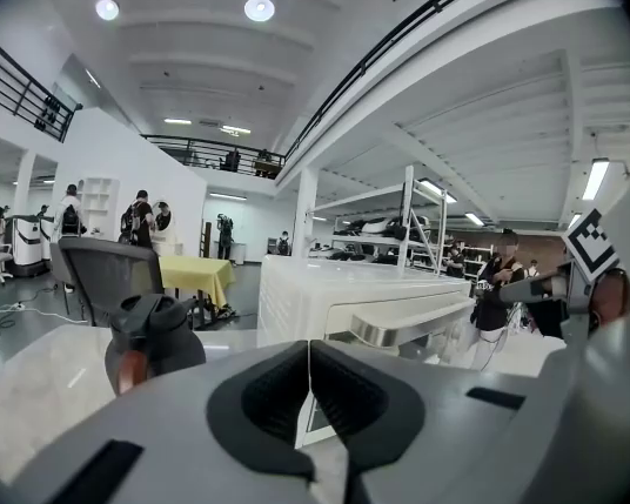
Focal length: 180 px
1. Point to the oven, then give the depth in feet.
x=342, y=296, 0.5 feet
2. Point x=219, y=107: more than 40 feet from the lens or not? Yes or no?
No
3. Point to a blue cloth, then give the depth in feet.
I don't see any blue cloth in this image.
